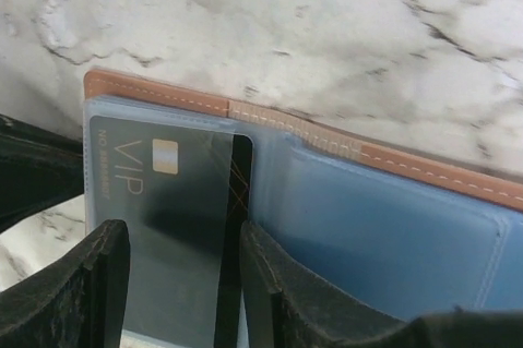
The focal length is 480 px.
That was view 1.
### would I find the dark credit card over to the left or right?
left

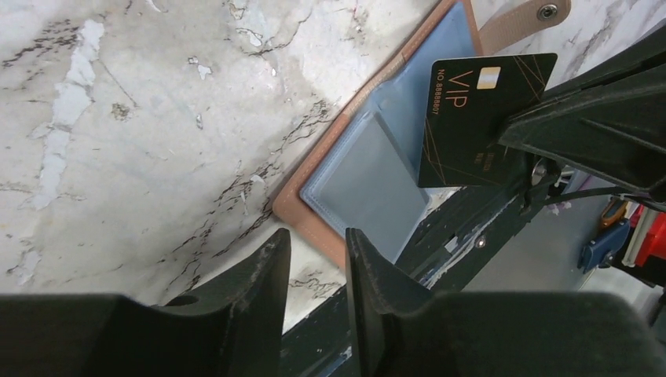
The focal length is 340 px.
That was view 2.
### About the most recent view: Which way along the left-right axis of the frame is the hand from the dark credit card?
left

